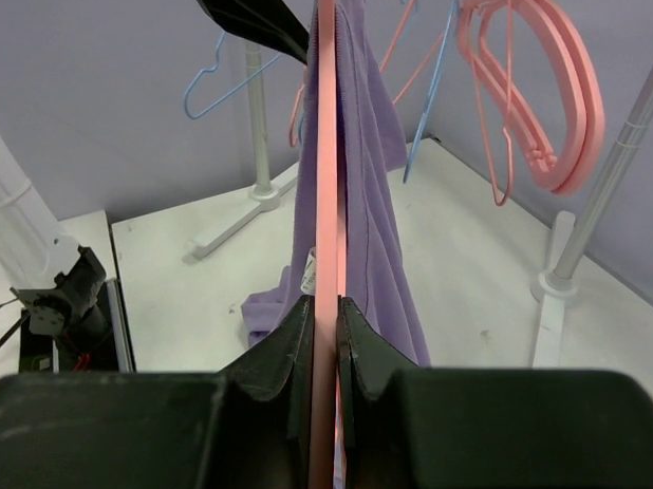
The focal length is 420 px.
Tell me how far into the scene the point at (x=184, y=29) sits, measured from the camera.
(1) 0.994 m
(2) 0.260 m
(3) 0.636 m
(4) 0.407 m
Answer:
3
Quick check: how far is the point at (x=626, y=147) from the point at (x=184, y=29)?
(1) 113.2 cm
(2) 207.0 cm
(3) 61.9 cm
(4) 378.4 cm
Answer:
3
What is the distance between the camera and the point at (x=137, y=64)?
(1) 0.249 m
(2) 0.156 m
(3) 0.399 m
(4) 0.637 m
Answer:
4
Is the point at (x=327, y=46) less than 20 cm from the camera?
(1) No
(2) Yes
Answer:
2
